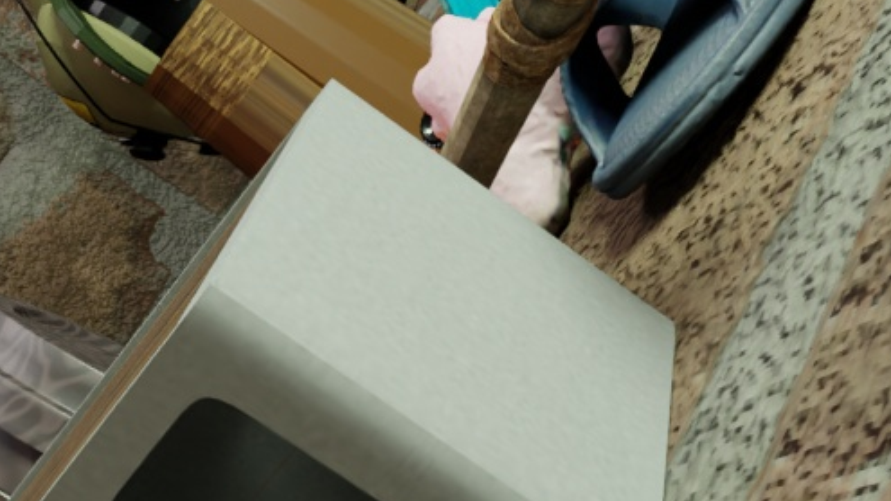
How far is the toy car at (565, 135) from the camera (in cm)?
71.7
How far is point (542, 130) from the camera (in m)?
0.63
